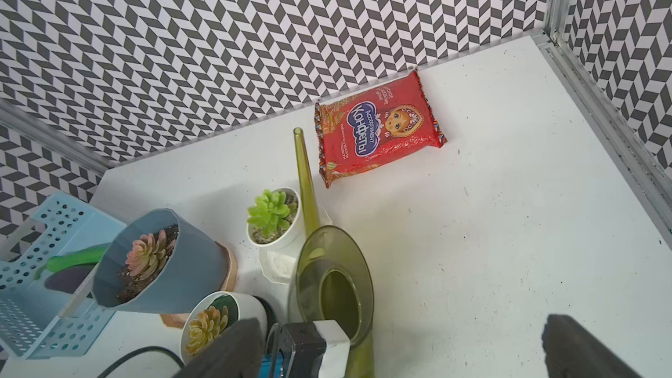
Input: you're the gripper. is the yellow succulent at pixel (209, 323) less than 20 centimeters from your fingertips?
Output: no
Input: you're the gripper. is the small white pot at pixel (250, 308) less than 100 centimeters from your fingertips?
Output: yes
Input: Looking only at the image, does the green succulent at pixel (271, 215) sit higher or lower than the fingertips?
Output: higher
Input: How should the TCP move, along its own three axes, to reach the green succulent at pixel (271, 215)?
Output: 16.2 centimeters left, then 18.1 centimeters down, then 29.1 centimeters forward
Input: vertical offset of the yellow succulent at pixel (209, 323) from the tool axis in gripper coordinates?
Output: 27.1 centimeters down
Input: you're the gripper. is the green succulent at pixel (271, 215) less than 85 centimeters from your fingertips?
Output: yes
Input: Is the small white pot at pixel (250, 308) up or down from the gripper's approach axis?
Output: down
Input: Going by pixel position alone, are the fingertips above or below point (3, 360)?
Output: above
